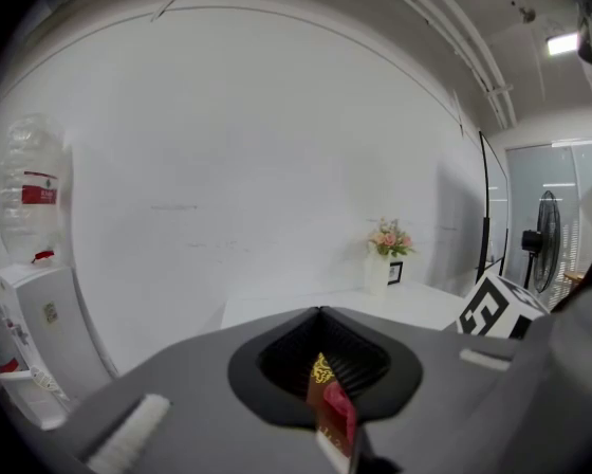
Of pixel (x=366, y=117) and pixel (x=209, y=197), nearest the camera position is pixel (x=209, y=197).
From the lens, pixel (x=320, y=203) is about 22.3 inches away.
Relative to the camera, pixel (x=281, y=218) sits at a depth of 21.1 inches.
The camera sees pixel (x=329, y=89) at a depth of 20.6 inches.
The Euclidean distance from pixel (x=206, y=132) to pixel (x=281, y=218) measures 15.3 inches.
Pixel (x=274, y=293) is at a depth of 21.8 inches.
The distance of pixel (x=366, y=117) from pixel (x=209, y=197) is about 29.1 inches.
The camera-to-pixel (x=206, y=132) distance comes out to 17.2 inches.
